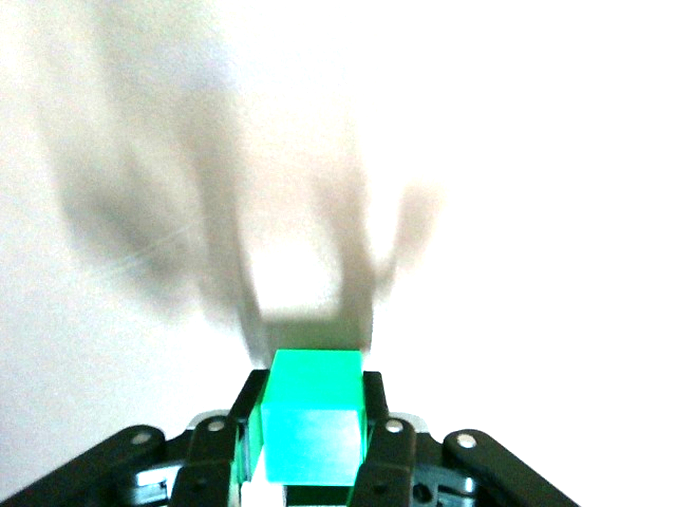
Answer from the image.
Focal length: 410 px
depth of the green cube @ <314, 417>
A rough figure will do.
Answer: Roughly 5 in
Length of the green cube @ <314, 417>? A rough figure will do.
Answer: Roughly 2 in
